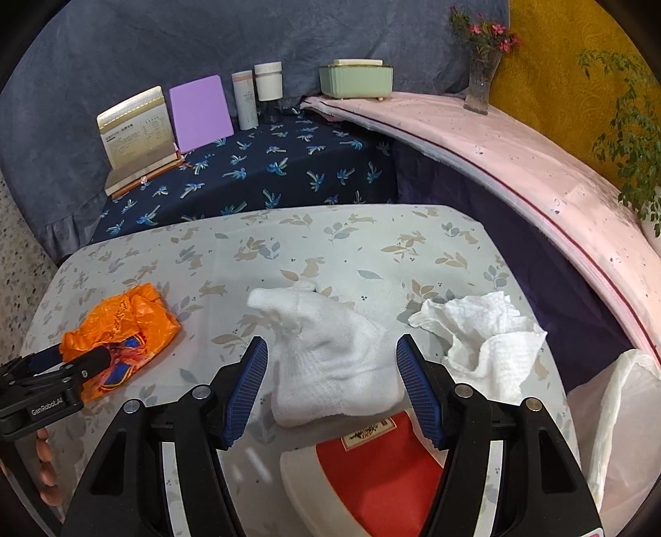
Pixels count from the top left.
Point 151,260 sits 0.238 m from the camera.
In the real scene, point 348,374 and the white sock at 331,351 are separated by 0.014 m, point to point.
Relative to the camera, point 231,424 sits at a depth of 0.065 m.
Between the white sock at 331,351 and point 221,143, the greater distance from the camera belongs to point 221,143.
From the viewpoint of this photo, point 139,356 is 0.154 m away.
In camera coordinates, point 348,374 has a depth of 0.116 m.
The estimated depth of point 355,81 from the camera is 0.533 m.
